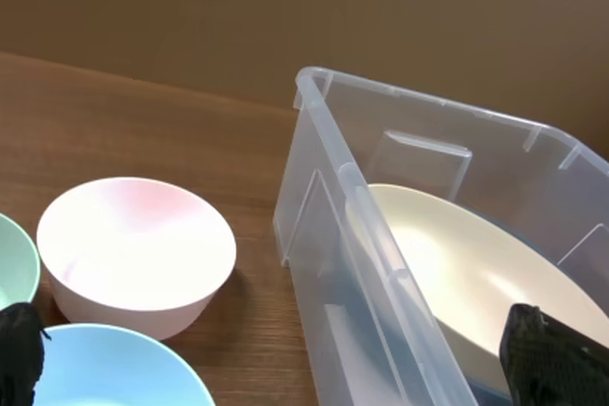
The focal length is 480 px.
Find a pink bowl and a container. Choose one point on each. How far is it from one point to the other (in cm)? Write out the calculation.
Pink bowl: pixel (134, 239), depth ≈ 34.4 cm
Container: pixel (381, 133), depth ≈ 41.9 cm
Gap across the image ≈ 20.9 cm
Depth gap = 41.9 - 34.4 = 7.5 cm
Total distance = sqrt(gap across the image^2 + depth gap^2) = sqrt(20.9^2 + 7.5^2) = 22.2 cm
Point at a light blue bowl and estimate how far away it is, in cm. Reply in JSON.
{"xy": [115, 378], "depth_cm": 23.9}
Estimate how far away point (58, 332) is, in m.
0.225
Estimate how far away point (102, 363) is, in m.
0.236
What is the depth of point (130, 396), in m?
0.241
